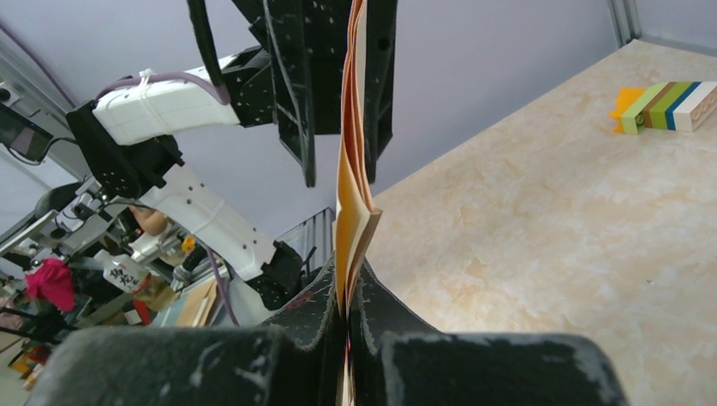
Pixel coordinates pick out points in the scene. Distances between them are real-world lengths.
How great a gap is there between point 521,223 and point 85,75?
0.828 meters

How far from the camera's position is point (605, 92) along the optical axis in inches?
25.07

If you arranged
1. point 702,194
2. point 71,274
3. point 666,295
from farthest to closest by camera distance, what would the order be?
point 71,274, point 702,194, point 666,295

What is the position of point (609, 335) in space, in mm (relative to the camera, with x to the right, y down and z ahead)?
(255, 134, 371)

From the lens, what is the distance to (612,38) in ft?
2.481

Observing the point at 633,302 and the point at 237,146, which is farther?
the point at 237,146

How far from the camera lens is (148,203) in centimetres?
48.4

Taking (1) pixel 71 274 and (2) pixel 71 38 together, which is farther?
(1) pixel 71 274

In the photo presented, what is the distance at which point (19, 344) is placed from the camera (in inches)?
105.40

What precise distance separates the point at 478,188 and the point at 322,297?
59.8cm

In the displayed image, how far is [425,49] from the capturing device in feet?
2.421

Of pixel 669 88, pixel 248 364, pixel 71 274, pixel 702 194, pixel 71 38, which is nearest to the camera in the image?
pixel 248 364

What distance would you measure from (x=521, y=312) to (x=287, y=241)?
1.939 feet

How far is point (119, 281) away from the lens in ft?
3.104

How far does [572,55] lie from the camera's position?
0.768 m

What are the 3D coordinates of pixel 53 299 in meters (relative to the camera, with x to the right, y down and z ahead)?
(-1.978, 0.625, 2.367)

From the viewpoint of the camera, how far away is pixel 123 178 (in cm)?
45.1

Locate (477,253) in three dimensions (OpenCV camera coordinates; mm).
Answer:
(176, 75, 547)

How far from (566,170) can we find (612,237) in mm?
149

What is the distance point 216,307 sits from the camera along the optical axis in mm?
855

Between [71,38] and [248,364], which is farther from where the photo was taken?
[71,38]

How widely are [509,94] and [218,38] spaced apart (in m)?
0.605

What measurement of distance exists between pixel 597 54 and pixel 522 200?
17.50 inches
